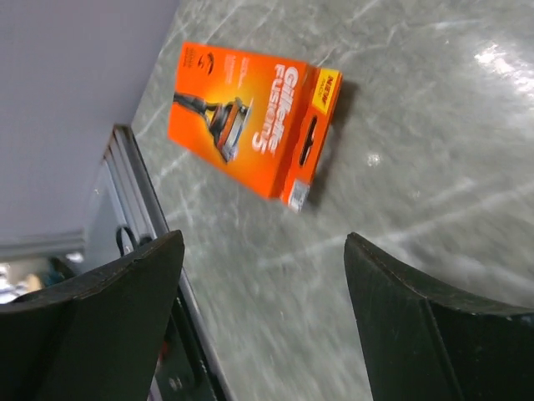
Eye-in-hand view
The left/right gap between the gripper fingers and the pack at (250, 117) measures 0.5 in left.
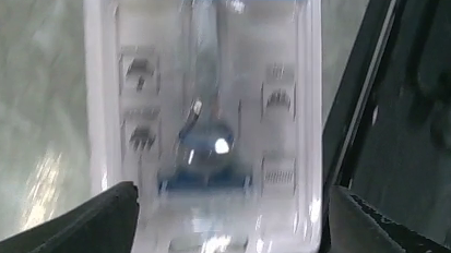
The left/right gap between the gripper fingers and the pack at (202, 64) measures 0.6 in left.
